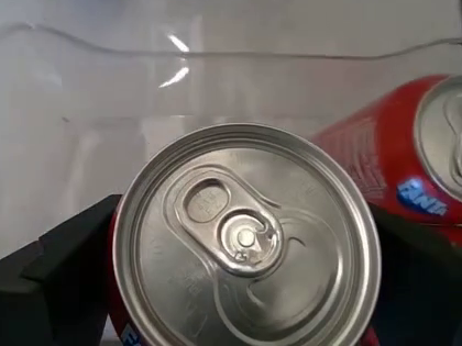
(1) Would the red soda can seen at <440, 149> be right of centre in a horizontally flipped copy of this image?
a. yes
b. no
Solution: b.
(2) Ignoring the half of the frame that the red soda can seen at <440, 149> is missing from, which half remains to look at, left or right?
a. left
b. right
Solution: b.
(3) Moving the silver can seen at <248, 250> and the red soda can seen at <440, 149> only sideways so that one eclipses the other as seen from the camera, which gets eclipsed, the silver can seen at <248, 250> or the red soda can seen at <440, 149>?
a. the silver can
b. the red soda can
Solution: b.
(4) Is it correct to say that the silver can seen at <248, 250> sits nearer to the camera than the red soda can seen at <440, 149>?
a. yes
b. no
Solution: a.
